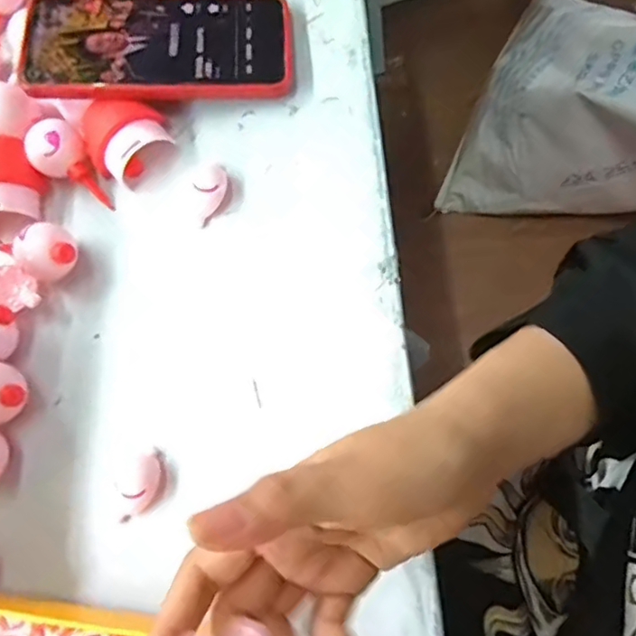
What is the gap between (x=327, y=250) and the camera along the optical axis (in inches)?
13.73

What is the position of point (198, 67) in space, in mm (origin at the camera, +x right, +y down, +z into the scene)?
(-74, -155, 365)

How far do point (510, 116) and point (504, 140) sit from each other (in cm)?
4.1

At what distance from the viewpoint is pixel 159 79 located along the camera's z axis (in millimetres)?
360

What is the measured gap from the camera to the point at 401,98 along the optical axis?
117.9 cm

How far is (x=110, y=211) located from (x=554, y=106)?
836mm

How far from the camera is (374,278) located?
1.105 feet

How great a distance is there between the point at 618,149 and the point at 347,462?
36.21 inches

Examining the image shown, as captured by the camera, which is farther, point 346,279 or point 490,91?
point 490,91

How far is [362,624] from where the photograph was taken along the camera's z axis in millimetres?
294

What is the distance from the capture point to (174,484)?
0.323 metres

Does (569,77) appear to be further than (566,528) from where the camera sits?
Yes

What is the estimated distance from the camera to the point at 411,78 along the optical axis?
3.912 feet

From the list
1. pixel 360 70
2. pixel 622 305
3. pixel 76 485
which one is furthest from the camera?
pixel 360 70

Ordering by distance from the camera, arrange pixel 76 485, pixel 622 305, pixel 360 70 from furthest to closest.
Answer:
pixel 360 70 > pixel 76 485 > pixel 622 305

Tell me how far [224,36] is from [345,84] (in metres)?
0.083

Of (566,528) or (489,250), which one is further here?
(489,250)

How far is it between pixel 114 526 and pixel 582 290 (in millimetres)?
272

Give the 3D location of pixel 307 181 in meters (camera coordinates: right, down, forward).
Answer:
(-0.006, -0.084, 0.363)

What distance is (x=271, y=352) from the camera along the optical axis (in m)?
0.336

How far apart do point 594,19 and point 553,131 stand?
0.199m

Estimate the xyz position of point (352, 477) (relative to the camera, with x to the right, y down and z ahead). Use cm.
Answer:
(1.1, 5.2, 19.5)

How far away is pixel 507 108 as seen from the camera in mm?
1004
